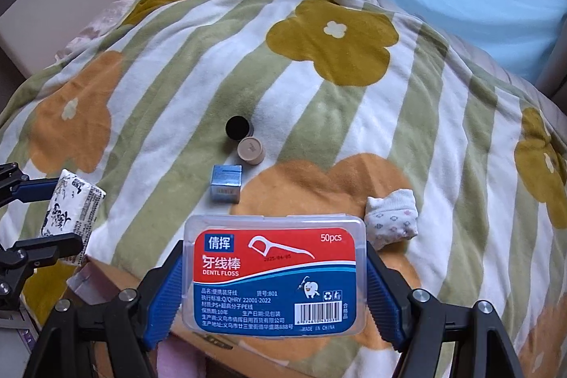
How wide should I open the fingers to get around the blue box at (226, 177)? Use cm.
Around 3.8 cm, I'd say.
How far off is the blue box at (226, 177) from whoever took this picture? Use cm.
I'd say 30.6 cm.
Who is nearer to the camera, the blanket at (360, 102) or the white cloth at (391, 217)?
The white cloth sits closer.
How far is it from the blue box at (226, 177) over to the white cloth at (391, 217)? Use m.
Roughly 0.205 m.
